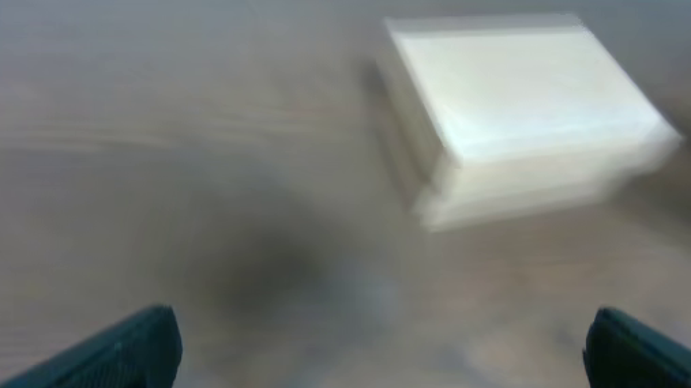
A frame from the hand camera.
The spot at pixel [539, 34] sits 37.4 centimeters from the camera.
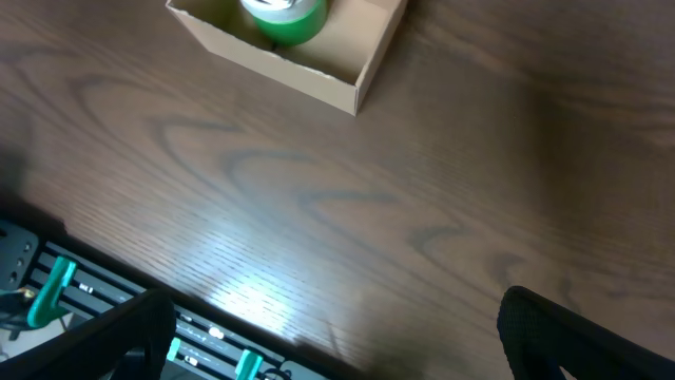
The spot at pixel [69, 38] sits 40.7 centimeters from the camera.
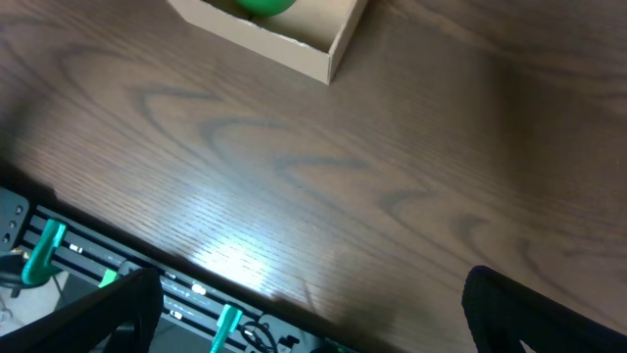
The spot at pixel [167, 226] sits 39.1 centimeters from the camera.
